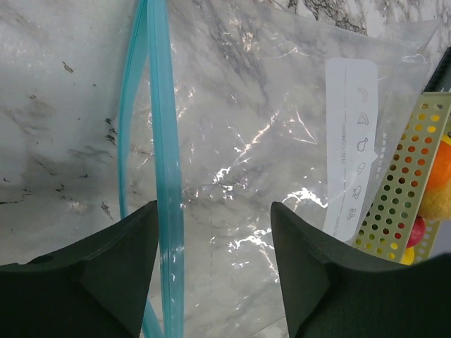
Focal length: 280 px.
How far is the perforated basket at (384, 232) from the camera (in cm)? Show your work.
Physical size ≈ 5.0 cm
Opposite edges: (390, 166), (427, 179)
Size in the image = sqrt((427 - 390)^2 + (179 - 166)^2) = 39 px
Depth = focal length * physical size / size in the image = 280 * 5.0 / 39 = 35.9 cm
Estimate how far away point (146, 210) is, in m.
0.127
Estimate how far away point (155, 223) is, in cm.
13.5
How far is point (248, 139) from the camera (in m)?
0.240
